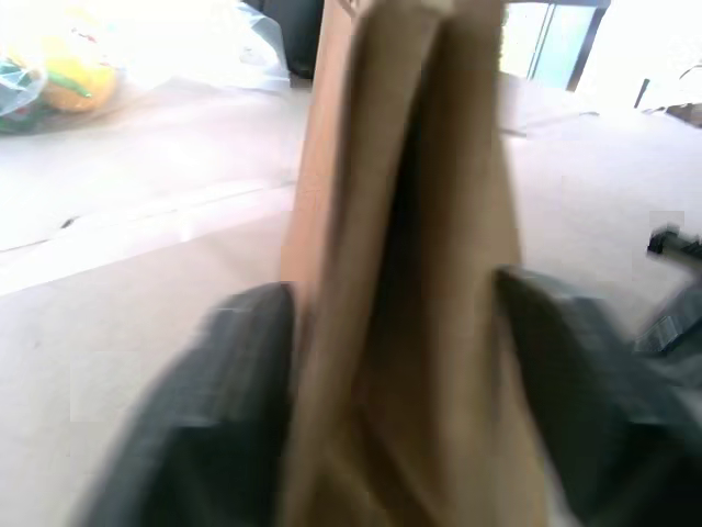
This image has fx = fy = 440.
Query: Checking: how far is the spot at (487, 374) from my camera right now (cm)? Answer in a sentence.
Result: The spot at (487, 374) sits 8.7 centimeters from the camera.
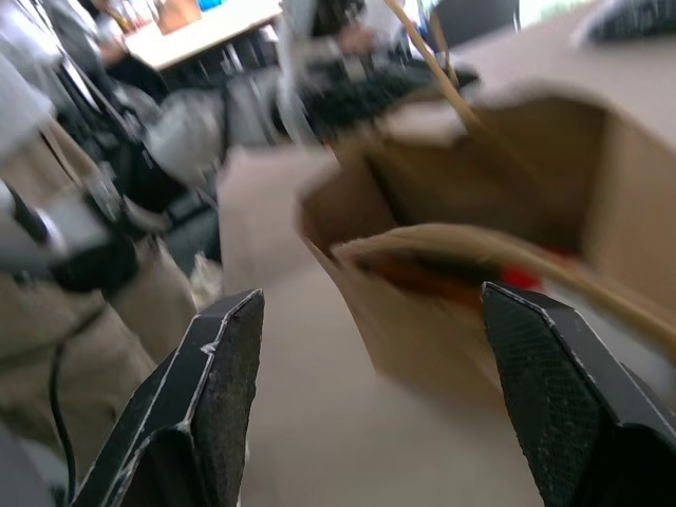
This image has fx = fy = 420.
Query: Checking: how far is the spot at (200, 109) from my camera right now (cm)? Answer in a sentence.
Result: The spot at (200, 109) sits 32.4 centimeters from the camera.
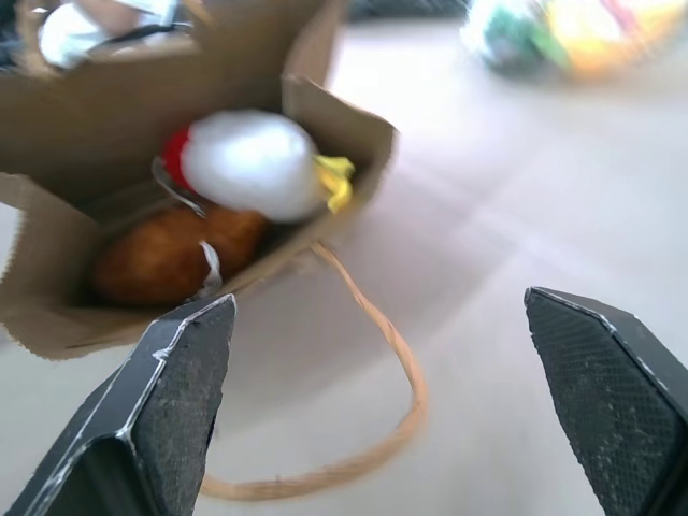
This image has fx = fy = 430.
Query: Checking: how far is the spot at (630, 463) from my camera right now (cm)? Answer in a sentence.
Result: The spot at (630, 463) sits 6.5 centimeters from the camera.
